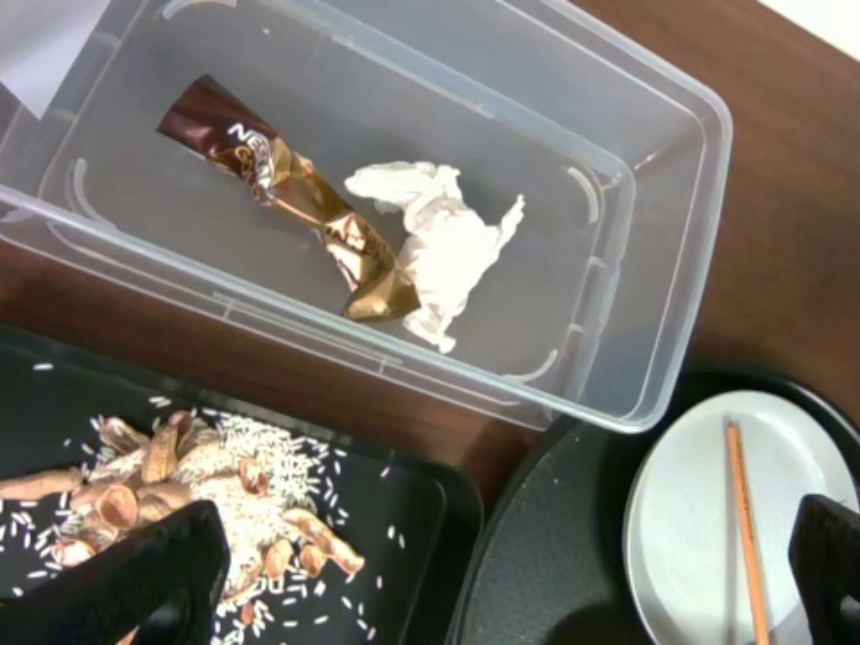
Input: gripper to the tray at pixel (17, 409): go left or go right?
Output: left
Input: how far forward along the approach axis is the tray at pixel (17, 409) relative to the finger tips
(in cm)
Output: 15.0
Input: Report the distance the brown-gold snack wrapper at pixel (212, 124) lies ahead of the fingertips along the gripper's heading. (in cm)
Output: 21.8
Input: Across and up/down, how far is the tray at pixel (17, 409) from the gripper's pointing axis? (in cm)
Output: left: 22.9, down: 8.0
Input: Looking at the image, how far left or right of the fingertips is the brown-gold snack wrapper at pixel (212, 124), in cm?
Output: left: 14.3
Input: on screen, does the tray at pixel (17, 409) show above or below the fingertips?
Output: above
